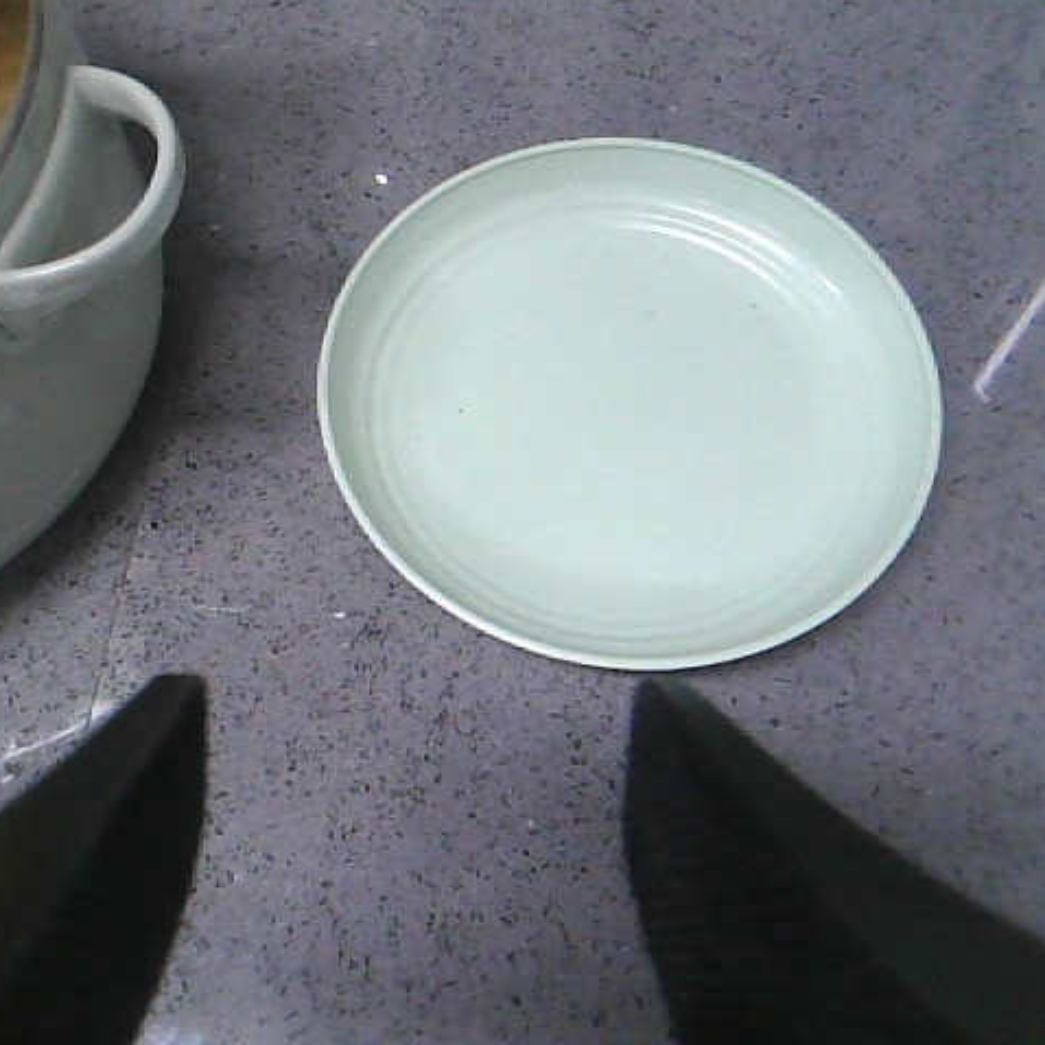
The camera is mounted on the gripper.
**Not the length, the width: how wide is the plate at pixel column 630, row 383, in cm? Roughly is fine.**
19 cm

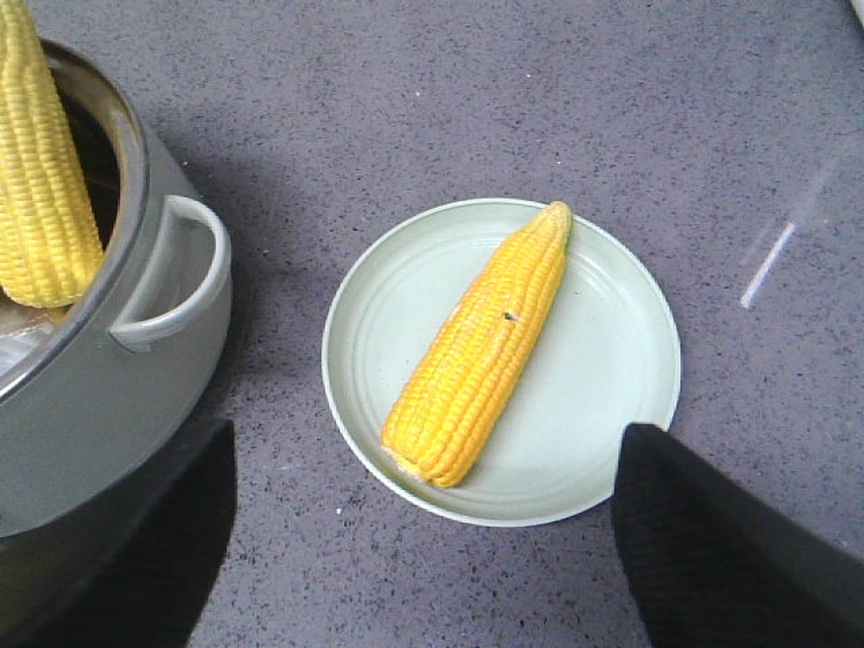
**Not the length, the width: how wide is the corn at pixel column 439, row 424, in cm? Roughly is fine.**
5 cm

